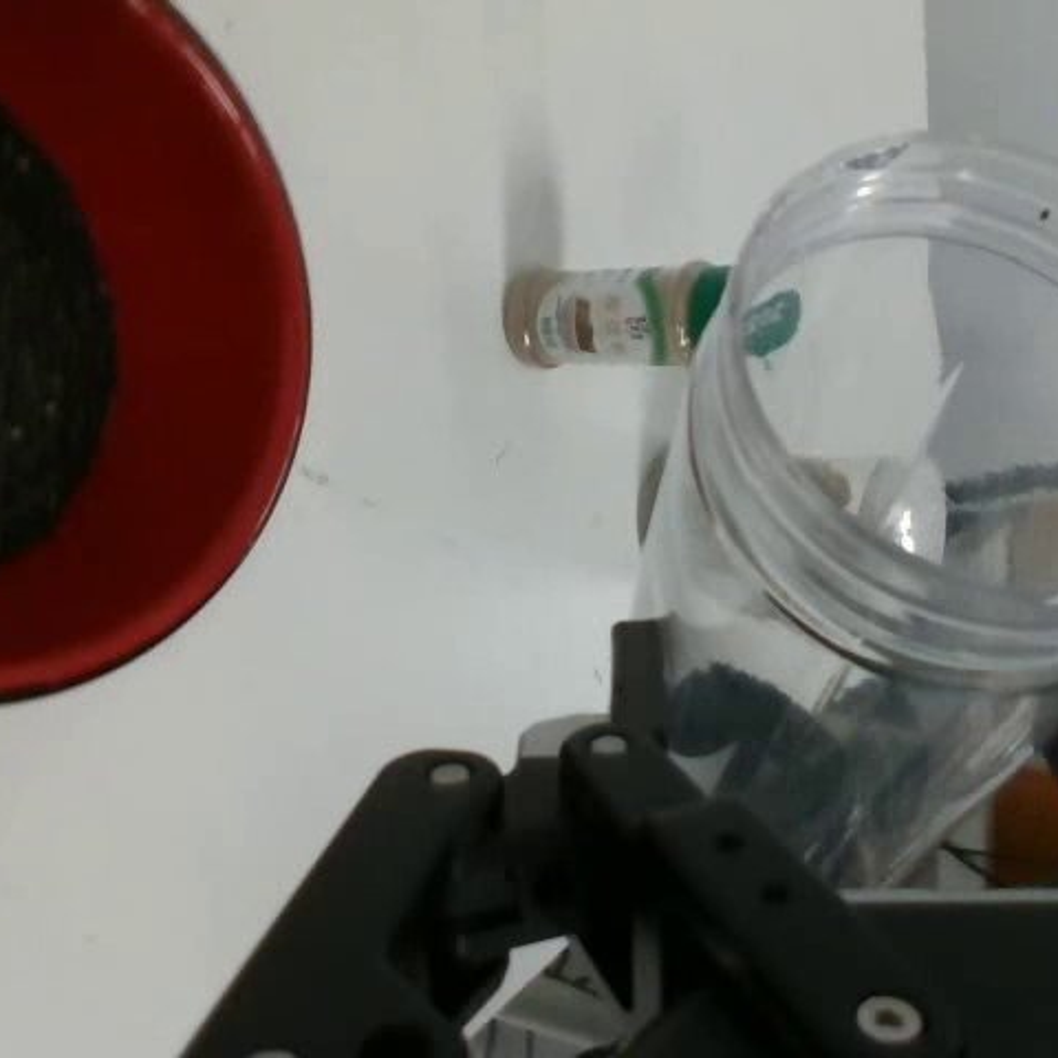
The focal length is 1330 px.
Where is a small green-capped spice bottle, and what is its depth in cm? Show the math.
Location: (629, 314)
Edge pixels: (615, 269), (617, 361)
Size in the image = √((617 − 615)² + (361 − 269)²) = 92 px
True size ≈ 3.2 cm
Depth = focal length × true size ÷ size in the image = 1330 × 3.2 ÷ 92 = 46.3 cm
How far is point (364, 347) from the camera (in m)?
0.425
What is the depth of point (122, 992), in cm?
36.1
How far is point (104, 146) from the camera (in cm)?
30.6
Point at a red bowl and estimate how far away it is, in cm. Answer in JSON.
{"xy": [109, 82], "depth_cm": 29.3}
